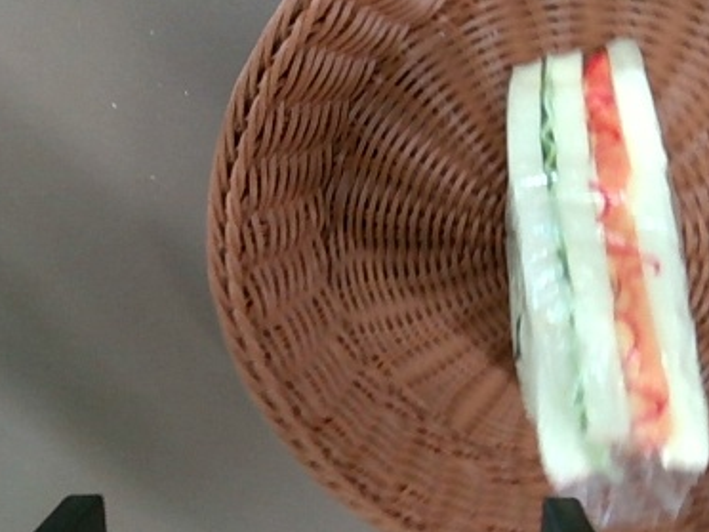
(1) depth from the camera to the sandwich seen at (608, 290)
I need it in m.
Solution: 0.22 metres from the camera.
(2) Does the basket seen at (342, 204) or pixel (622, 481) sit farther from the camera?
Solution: The basket seen at (342, 204).
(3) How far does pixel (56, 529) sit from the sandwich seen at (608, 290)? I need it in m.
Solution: The distance is about 0.16 metres.
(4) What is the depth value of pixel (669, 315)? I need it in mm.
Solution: Depth: 217 millimetres.
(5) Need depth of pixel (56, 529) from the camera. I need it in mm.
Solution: The depth is 133 millimetres.
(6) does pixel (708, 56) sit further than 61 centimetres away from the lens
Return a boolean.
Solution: false
